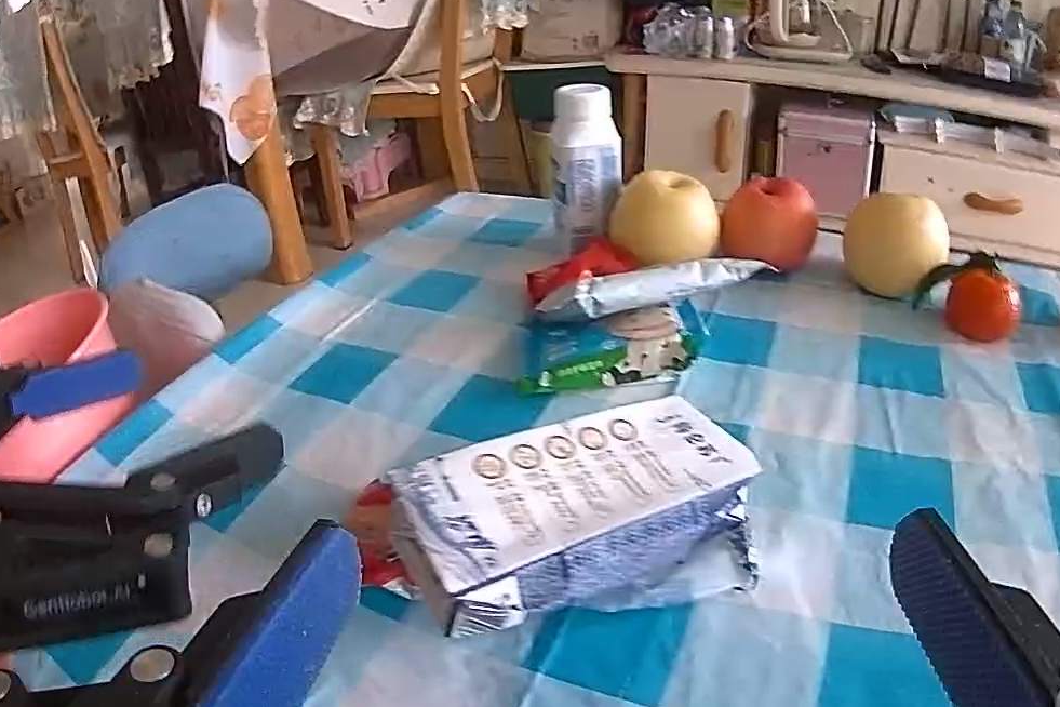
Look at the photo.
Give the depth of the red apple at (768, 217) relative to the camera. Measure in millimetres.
Maybe 472 mm.
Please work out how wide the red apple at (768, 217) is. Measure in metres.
Probably around 0.072 m.
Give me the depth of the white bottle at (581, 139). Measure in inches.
Roughly 18.5 in.
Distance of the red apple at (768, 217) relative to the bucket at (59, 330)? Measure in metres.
Roughly 0.582 m.
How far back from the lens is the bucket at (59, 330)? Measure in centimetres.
It's 40.0 cm away.
